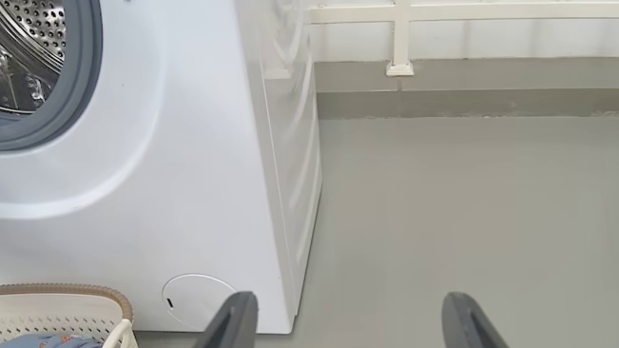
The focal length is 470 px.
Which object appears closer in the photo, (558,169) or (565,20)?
(558,169)

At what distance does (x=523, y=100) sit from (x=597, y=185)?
333 millimetres

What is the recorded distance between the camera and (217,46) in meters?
0.41

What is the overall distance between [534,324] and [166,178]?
1.649 ft

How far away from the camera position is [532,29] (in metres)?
1.26

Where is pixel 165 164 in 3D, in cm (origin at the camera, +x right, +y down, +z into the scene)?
(-14.2, -0.9, 47.9)

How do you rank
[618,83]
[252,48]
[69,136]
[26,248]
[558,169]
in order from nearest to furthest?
[252,48]
[69,136]
[26,248]
[558,169]
[618,83]

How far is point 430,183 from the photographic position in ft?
3.02

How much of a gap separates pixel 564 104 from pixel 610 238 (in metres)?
0.49

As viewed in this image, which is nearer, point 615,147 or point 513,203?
point 513,203

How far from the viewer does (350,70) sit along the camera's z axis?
1.27m

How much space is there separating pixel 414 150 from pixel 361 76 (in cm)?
30.1

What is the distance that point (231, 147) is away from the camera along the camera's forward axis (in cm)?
46.0

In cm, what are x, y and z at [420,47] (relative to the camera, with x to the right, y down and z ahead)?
(30.3, -34.3, 131.8)

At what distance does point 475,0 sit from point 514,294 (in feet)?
2.64

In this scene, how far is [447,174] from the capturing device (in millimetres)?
946

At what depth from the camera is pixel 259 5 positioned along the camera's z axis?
0.45 m

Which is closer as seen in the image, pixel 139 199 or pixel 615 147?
pixel 139 199

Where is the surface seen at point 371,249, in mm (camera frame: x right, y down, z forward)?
(101, 125, 764)

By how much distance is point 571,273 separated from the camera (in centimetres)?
67.7

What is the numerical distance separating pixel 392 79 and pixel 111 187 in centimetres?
85.8

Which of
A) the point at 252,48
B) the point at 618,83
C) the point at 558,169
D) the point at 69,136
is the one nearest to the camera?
the point at 252,48

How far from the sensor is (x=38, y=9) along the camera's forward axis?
709mm
